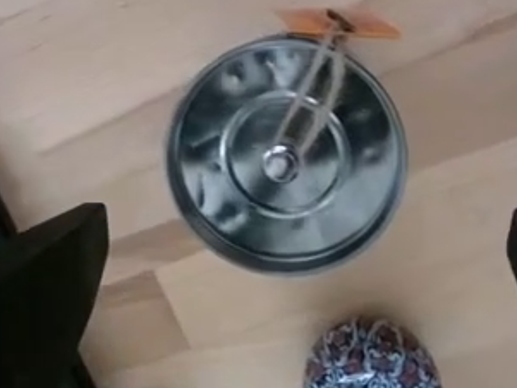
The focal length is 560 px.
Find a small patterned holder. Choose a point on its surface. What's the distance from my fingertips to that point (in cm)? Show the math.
Where the fingertips would meet: pixel (305, 230), depth ≈ 11.0 cm
Small patterned holder: pixel (375, 373), depth ≈ 23.8 cm
Ahead = object depth − fingertip depth = 23.8 − 11.0 = 12.8 cm
Right of the fingertips ≈ 4.2 cm
Down from the fingertips ≈ 8.4 cm
Straight-line distance = √(ahead² + right² + down²) = √(12.8² + 4.2² + 8.4²) = 15.9 cm
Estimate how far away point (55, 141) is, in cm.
27.6
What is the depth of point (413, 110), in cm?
25.5
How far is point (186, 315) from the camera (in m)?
0.287
